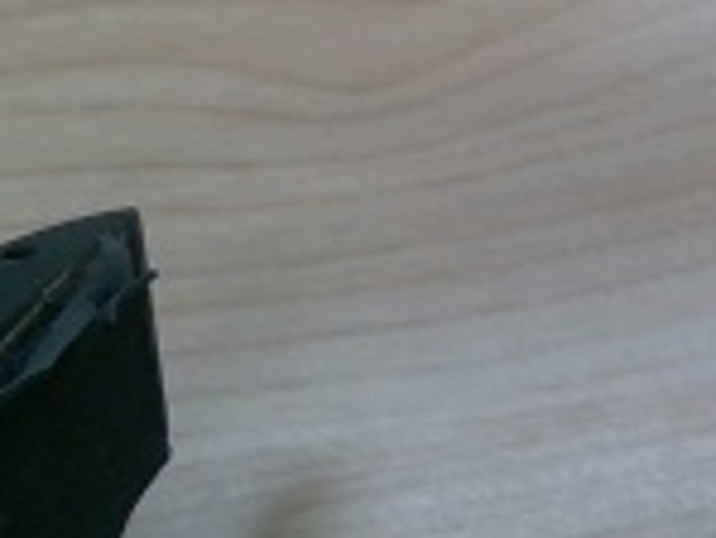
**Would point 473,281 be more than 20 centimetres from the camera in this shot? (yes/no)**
No.

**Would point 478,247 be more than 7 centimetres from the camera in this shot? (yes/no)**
Yes.

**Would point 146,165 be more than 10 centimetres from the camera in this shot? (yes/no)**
Yes.

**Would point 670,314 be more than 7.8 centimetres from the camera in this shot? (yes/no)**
Yes.

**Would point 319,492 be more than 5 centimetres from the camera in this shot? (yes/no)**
Yes.

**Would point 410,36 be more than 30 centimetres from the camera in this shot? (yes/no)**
No.

